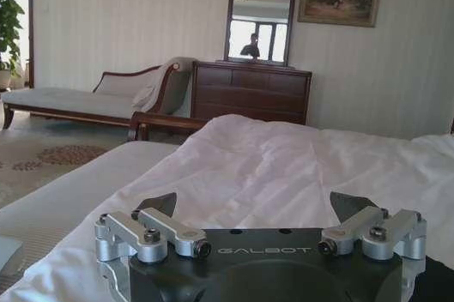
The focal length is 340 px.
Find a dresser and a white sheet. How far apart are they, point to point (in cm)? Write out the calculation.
Dresser: pixel (263, 92), depth ~ 323.7 cm
White sheet: pixel (245, 172), depth ~ 97.0 cm
Difference in the image plane ~ 49.2 cm
Depth difference = 323.7 - 97.0 = 226.7 cm
Total distance = sqrt(difference in the image plane**2 + depth difference**2) = sqrt(49.2**2 + 226.7**2) = 232.0 cm
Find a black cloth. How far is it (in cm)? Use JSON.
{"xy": [446, 298], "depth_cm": 51.5}
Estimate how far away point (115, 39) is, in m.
3.80
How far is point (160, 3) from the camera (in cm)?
367.7
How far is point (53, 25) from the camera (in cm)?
387.0
